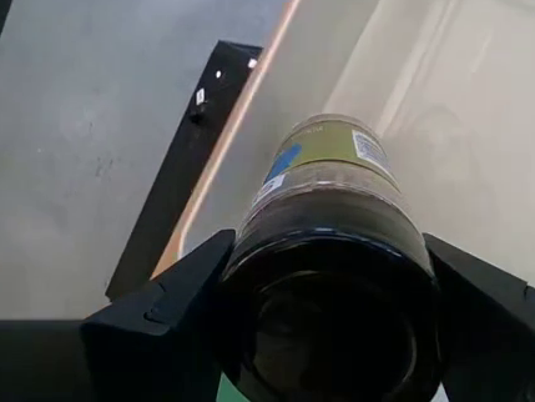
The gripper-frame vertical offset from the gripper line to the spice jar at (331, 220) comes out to 1 inch up.
